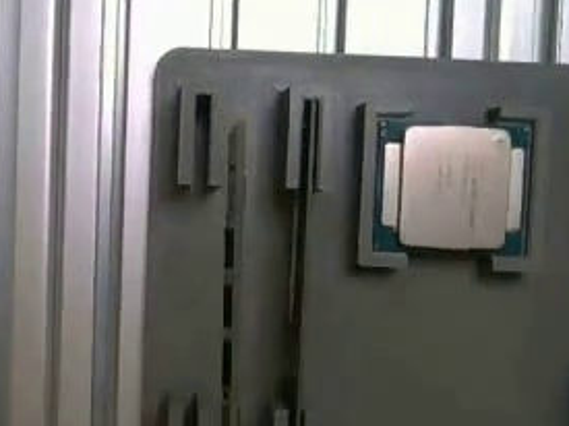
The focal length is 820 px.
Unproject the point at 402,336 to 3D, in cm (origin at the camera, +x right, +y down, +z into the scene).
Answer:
(4.2, 4.5, 30.3)

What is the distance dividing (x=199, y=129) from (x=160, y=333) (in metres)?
0.075

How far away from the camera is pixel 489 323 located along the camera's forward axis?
1.012ft

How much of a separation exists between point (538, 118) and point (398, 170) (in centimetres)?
5.3

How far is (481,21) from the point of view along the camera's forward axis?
12.49 inches

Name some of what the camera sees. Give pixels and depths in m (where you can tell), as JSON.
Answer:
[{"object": "processor", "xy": [458, 187], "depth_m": 0.292}, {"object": "ram", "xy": [230, 338]}, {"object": "holder plate", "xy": [427, 371], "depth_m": 0.305}]

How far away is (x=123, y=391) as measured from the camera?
11.50 inches

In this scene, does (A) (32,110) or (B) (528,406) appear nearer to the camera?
(A) (32,110)

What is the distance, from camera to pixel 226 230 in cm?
29.2

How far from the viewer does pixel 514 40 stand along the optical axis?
0.318 m

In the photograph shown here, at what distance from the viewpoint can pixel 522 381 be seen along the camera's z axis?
12.21 inches

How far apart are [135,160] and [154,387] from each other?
83 mm

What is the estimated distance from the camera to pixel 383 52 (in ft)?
1.019

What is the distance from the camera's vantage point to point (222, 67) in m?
0.295

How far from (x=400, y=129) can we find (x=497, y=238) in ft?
0.165

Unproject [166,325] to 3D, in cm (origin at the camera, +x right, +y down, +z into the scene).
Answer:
(-4.3, 4.1, 29.1)
